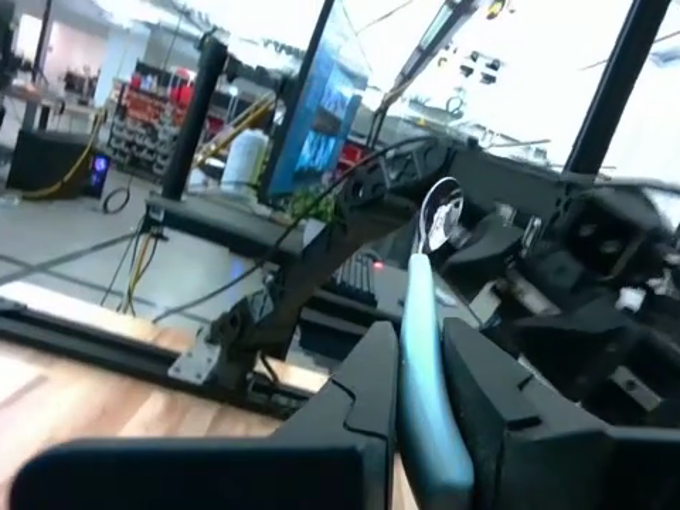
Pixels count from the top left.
Looking through the camera, point (x=391, y=68) is about 4.4 m away.
The depth of point (x=448, y=106) is 4.8 m.
Point (x=61, y=404) is at a depth of 0.6 m.
In the comparison between point (x=30, y=191) and point (x=220, y=23), the closer to the camera is point (x=30, y=191).
The distance from the camera to point (x=186, y=179) is 1.2 m.
